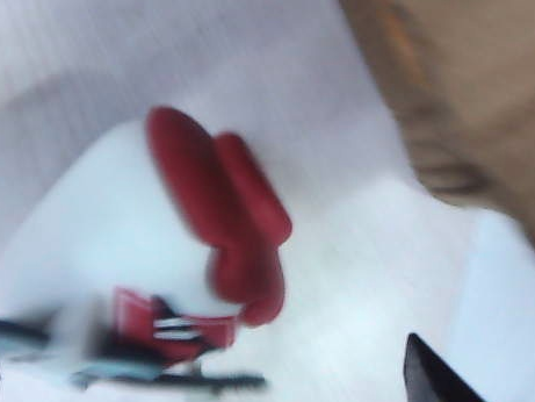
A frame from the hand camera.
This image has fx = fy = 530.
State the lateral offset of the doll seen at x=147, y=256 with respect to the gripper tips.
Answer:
To be in line with the doll seen at x=147, y=256, the fingertips should slide 1.5 centimetres to the left.
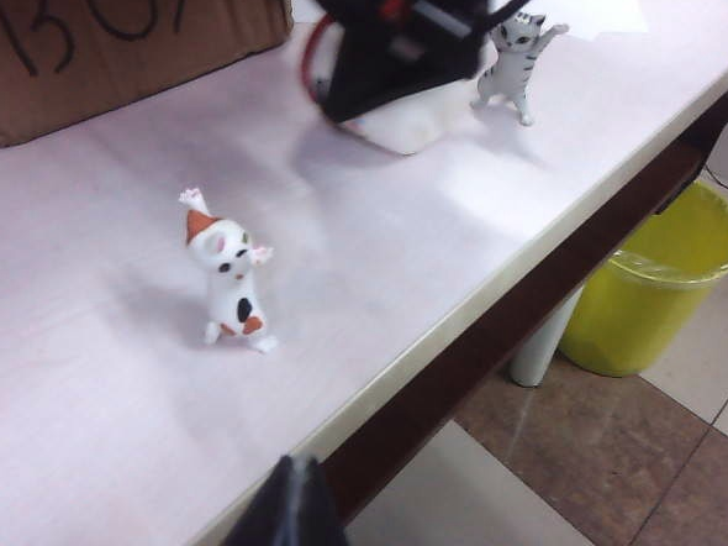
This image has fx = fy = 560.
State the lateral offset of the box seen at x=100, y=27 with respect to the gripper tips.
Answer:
To be in line with the box seen at x=100, y=27, the fingertips should slide 12.1 centimetres to the left.
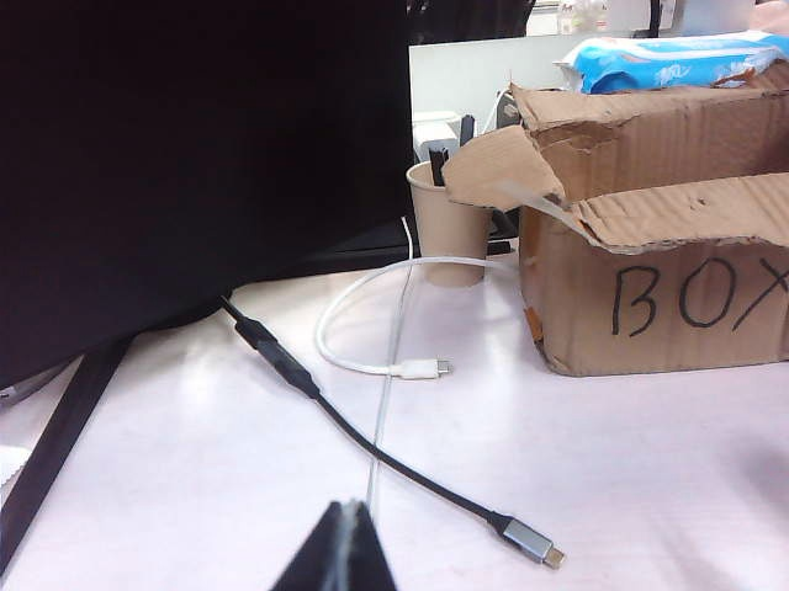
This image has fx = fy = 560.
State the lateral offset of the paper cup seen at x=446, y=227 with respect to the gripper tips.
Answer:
To be in line with the paper cup seen at x=446, y=227, the fingertips should slide 3.9 centimetres to the right.
